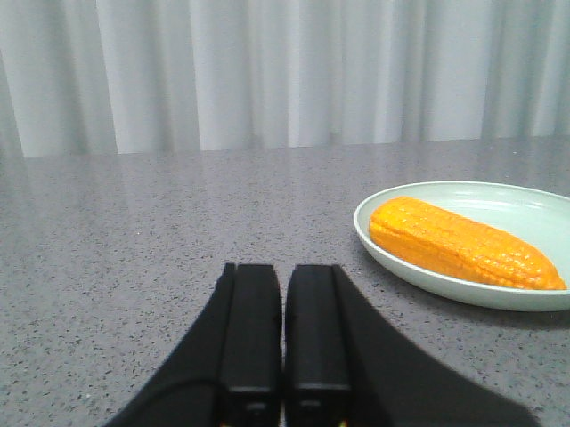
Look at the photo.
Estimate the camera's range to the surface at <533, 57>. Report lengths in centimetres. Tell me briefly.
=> Roughly 70.9cm.
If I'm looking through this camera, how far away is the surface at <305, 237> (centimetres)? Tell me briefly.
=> Close to 38.9cm.
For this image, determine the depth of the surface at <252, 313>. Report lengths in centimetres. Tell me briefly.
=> It's roughly 9.2cm from the lens.
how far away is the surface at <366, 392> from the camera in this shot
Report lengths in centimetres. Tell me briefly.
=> 6.8cm.
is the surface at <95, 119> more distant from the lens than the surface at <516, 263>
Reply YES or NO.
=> YES.
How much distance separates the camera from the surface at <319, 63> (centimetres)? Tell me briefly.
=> About 70.2cm.
